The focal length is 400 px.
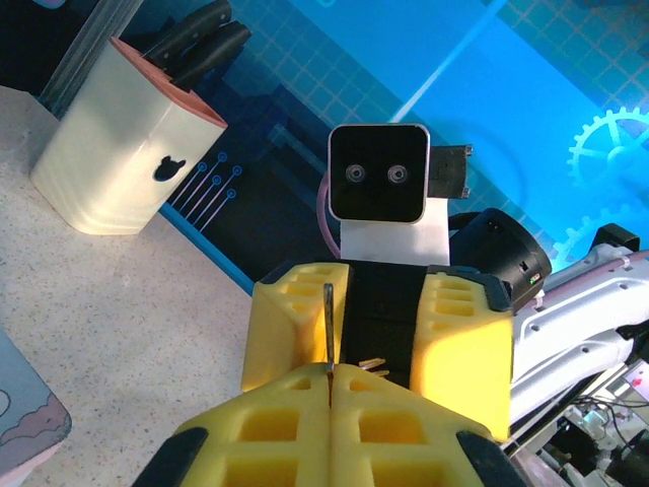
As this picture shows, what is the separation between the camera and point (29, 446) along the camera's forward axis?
0.19 metres

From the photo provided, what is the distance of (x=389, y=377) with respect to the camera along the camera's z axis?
161 millimetres

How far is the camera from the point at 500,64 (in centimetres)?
62.3

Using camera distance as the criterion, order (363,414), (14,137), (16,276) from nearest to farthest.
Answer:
(363,414), (16,276), (14,137)

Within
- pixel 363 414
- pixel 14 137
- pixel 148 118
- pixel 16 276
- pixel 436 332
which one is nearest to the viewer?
pixel 363 414

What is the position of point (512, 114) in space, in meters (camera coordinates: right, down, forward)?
(0.303, -0.207, 0.631)

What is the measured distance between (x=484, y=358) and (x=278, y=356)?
51 mm

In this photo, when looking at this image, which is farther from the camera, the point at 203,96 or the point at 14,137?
the point at 203,96

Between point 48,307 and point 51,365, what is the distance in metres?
0.07

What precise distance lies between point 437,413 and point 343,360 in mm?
99

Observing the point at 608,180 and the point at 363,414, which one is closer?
the point at 363,414

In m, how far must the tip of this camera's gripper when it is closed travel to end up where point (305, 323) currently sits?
0.02

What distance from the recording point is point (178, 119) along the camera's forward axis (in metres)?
0.45

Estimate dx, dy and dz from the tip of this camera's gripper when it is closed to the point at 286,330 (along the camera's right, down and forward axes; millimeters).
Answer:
(-11, -12, 7)

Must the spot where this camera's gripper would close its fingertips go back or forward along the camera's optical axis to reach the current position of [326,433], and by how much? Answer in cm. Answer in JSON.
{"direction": "back", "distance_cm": 3.1}

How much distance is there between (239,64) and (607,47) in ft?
1.93

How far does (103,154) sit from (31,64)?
1.251ft

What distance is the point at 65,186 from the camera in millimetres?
465

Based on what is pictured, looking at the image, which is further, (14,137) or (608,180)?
(608,180)

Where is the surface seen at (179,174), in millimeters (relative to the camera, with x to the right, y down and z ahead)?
(-192, -92, 524)

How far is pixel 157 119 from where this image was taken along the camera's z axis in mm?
433

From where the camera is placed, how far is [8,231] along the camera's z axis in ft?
1.29

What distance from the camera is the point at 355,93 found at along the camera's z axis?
66.6cm

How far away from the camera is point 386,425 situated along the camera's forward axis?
7.1cm

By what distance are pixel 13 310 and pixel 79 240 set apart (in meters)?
0.15

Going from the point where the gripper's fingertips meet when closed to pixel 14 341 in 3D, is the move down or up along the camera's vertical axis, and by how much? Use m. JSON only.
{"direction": "down", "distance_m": 0.044}

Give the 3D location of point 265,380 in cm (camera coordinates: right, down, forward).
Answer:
(-1.6, 3.6, 10.3)
